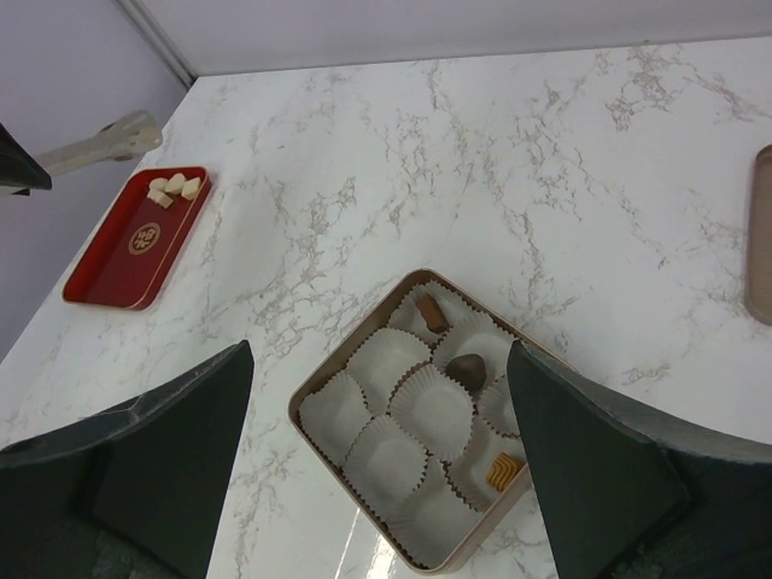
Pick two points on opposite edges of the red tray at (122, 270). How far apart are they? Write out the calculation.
Real span ≈ 23.3 cm
Edge pixels: (102, 304), (184, 167)
Span in the image = √((184 − 102)² + (304 − 167)²) = 160 px
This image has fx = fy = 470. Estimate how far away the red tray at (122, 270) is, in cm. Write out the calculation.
Depth = focal length × real span ÷ span in the image = 470 × 23.3 ÷ 160 = 68.4 cm
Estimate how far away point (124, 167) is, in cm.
84.2
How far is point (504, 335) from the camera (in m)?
0.406
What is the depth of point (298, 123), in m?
0.700
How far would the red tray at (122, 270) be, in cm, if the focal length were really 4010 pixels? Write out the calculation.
Depth = focal length × real span ÷ span in the image = 4010 × 23.3 ÷ 160 = 584.0 cm
